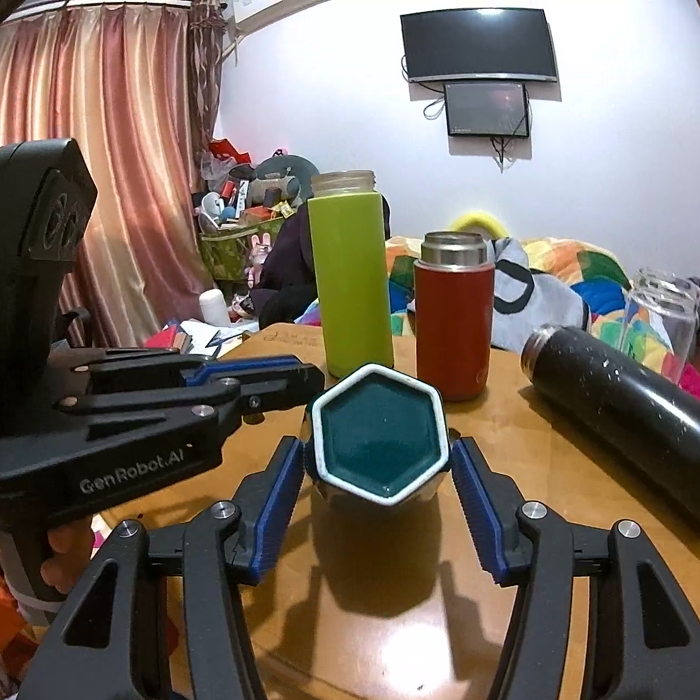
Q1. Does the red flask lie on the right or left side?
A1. right

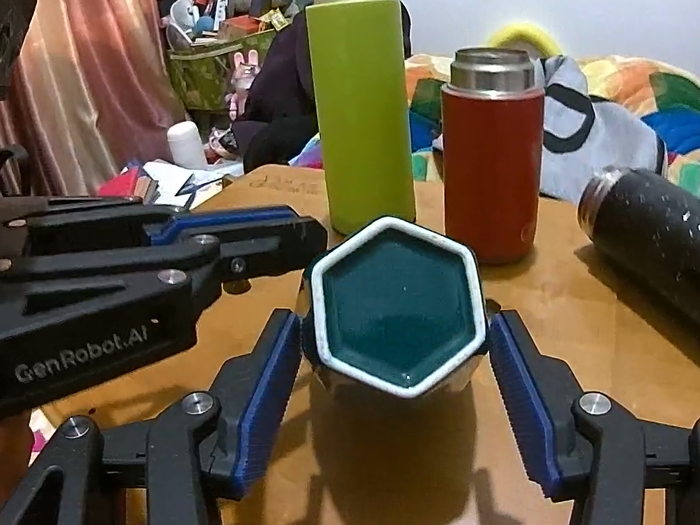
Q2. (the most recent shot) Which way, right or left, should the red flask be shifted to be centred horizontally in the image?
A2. left

